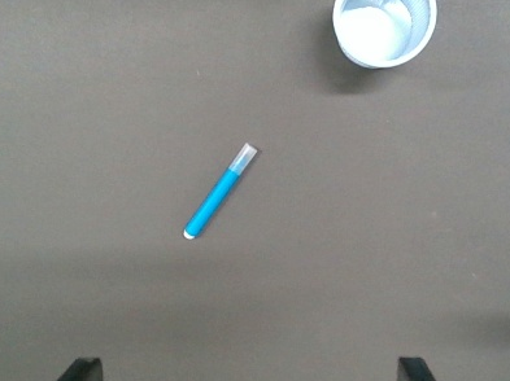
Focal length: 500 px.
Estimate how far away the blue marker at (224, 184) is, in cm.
58.4
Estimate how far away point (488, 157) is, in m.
0.55
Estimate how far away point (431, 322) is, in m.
0.59
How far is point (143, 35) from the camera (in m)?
0.56
